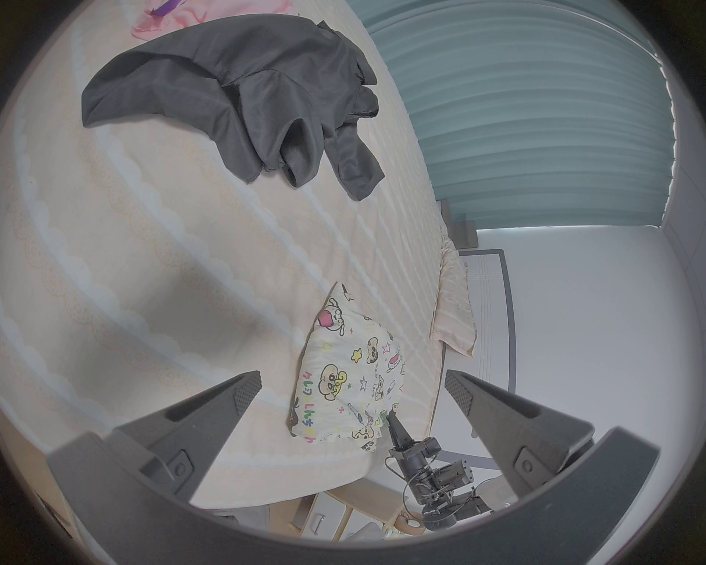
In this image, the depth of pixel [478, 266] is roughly 130.3 cm.
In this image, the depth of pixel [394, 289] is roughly 46.2 cm.
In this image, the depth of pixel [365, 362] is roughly 27.3 cm.
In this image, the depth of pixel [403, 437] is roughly 32.7 cm.
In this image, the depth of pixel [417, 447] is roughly 29.0 cm.
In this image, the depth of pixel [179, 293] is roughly 11.7 cm.
